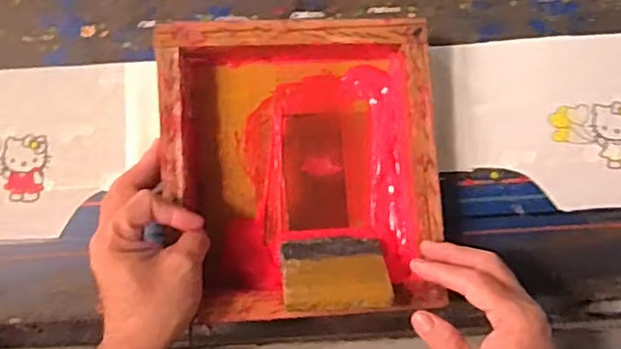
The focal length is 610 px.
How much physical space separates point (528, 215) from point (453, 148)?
9.2 cm

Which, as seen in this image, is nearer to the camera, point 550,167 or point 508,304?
point 508,304

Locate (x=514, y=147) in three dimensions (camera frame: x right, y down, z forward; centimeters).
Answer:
(19.2, -2.6, 57.8)

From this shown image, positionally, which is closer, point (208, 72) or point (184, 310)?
point (184, 310)

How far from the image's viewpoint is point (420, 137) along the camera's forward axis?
53.9 centimetres

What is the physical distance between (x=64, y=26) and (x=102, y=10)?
41 mm

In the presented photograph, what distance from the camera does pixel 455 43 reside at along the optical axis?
598 millimetres

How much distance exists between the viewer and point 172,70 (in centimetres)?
52.5

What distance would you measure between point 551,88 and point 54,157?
19.06 inches

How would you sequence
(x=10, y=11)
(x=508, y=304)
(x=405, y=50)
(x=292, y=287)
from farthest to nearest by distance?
(x=10, y=11) → (x=405, y=50) → (x=292, y=287) → (x=508, y=304)

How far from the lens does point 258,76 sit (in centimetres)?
57.1

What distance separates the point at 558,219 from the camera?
1.847 ft

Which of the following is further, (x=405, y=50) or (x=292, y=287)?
(x=405, y=50)

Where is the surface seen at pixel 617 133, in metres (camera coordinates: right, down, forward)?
(0.289, -0.039, 0.577)

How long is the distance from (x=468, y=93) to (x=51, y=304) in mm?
439

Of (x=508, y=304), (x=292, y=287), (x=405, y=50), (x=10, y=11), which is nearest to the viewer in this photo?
(x=508, y=304)

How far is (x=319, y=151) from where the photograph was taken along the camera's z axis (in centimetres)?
57.2

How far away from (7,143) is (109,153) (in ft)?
0.329

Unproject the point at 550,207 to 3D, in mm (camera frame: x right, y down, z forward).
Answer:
(223, 30, 568)

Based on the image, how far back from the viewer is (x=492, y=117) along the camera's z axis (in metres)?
0.585

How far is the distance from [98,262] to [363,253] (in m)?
0.216

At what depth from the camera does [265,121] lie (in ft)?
1.868

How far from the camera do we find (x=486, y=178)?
0.573 m
